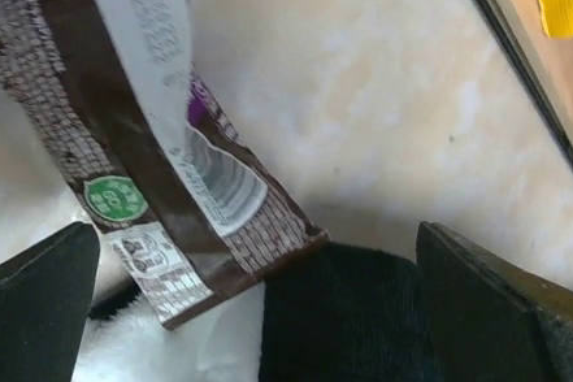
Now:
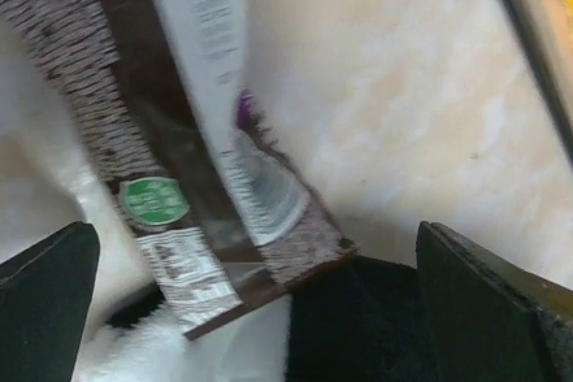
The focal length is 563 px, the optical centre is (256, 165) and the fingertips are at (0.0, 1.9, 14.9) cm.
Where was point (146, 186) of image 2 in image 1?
[105, 185]
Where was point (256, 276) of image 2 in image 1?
[224, 265]
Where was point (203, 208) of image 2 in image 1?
[162, 204]
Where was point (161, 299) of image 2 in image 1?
[137, 291]
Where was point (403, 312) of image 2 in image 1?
[374, 296]
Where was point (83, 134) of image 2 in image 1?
[43, 138]
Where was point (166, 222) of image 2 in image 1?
[130, 218]
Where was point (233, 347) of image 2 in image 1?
[213, 335]
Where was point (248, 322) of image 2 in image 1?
[226, 311]
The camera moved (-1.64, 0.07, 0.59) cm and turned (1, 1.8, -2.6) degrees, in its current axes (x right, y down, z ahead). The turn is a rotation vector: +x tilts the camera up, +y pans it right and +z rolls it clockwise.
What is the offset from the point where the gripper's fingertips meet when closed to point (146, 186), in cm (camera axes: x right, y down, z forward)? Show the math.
In image 1: (105, 185)
Lens distortion: small
With the camera's turn undone = (105, 185) rotated by (-1, -1.8, 2.6) degrees = (85, 188)
Shift in x = 85 - 146 = -61 px
Pixels from centre = 85 - 256 = -171 px
Depth = (focal length · move right - pixels from centre · move ahead) / shift = (563 · (-1.64) - (-171) · 0.59) / (-61) = (-923.32 - (-100.89)) / (-61) = -822.43 / (-61) = 13.5 cm
Right of the camera = (x - centre x) · depth / focal length = (146 - 256) · 13.5 / 563 = -2.6 cm
Down from the camera = (y - centre y) · depth / focal length = (186 - 165) · 13.5 / 563 = 0.5 cm
Offset = (right, down, depth) - fingertips = (-2.6, 0.5, 13.5) - (0.0, 1.9, 14.9) = (-2.6, -1.4, -1.4) cm
Between the fingers? no
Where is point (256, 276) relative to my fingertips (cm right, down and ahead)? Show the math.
In image 1: (224, 265)
Lens distortion: small
With the camera's turn undone = (224, 265) rotated by (-1, -1.8, 2.6) degrees = (201, 273)
Shift in x = 201 - 256 = -55 px
Pixels from centre = 201 - 256 = -55 px
Depth = (focal length · move right - pixels from centre · move ahead) / shift = (563 · (-1.64) - (-55) · 0.59) / (-55) = (-923.32 - (-32.45)) / (-55) = -890.87 / (-55) = 16.2 cm
Right of the camera = (x - centre x) · depth / focal length = (256 - 256) · 16.2 / 563 = 0.0 cm
Down from the camera = (y - centre y) · depth / focal length = (276 - 165) · 16.2 / 563 = 3.2 cm
Offset = (right, down, depth) - fingertips = (0.0, 3.2, 16.2) - (0.0, 1.9, 14.9) = (0.0, 1.3, 1.3) cm
Between the fingers? maybe
